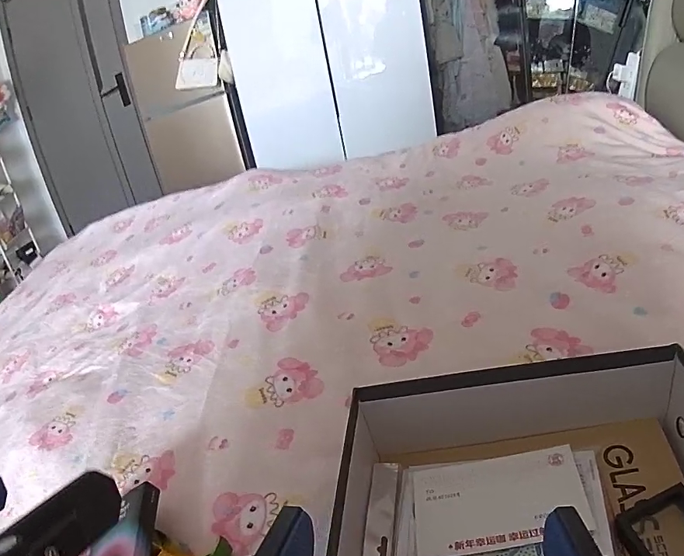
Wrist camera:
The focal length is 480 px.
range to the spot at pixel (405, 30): 5.6 ft
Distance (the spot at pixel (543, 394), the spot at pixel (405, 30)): 5.6 ft
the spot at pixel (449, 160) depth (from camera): 3.7 ft
